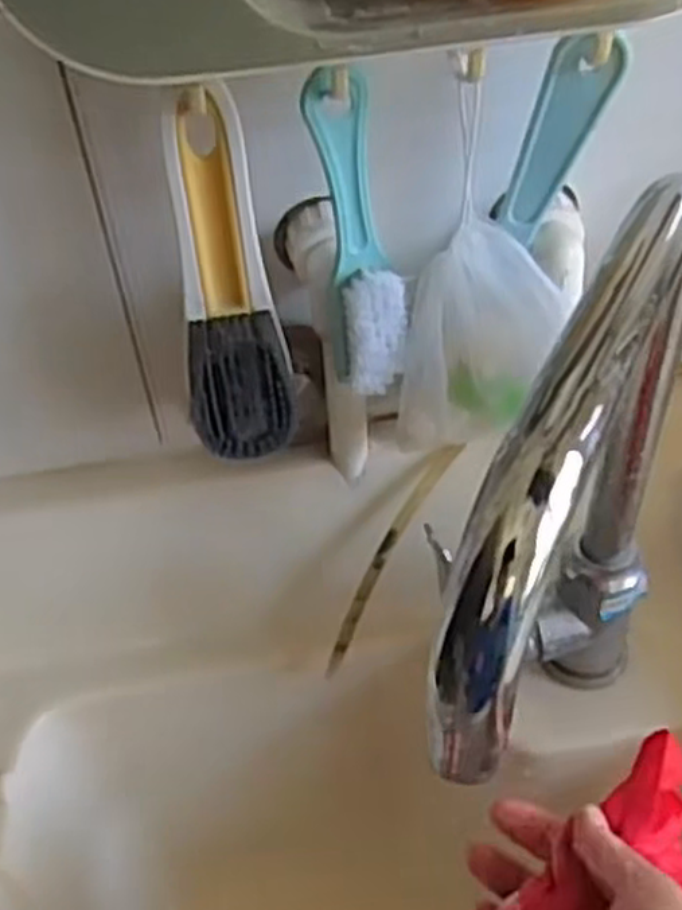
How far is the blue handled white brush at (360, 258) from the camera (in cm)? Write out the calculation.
Edge pixels: (336, 65), (379, 396)
Actual span across the line of sight ≈ 14.3 cm
Span in pixels = √((379 − 336)² + (396 − 65)²) = 334 px
Focal length ≈ 1020 px
Distance from the camera = focal length × actual span / span in pixels = 1020 × 14.3 / 334 = 43.7 cm
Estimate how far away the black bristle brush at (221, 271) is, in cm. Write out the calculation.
Edge pixels: (213, 83), (248, 459)
Actual span across the line of sight ≈ 16.3 cm
Span in pixels = √((248 − 213)² + (459 − 83)²) = 378 px
Distance from the camera = focal length × actual span / span in pixels = 1020 × 16.3 / 378 = 44.0 cm
